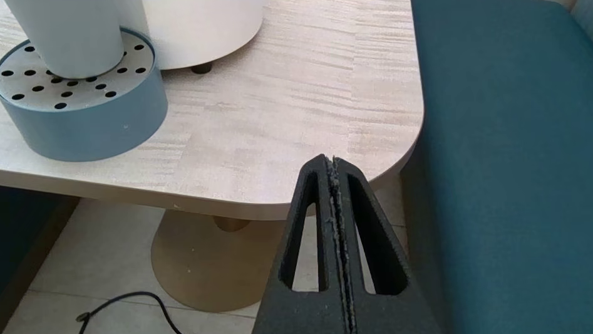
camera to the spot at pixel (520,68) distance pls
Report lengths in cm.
Approximately 88.3 centimetres

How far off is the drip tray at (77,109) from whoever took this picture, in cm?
Approximately 27.2 centimetres

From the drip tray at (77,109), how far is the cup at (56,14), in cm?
Approximately 6.2 centimetres

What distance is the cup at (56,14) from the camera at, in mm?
Approximately 264 millimetres

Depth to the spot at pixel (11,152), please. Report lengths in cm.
Approximately 31.5 centimetres

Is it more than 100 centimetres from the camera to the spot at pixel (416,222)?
No

